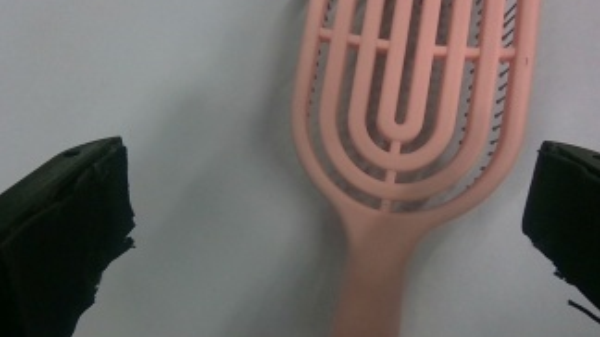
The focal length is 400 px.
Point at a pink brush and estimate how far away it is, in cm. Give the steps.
Pixel: (412, 87)
Opposite edges: (294, 123), (518, 152)
Size in pixels = √((518 − 294)² + (152 − 123)²) = 226 px
Real size ≈ 6.9 cm
Depth = focal length × real size ÷ size in pixels = 400 × 6.9 ÷ 226 = 12.2 cm
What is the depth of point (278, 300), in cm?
16.2
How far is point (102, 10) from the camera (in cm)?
19.6
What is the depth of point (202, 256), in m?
0.17
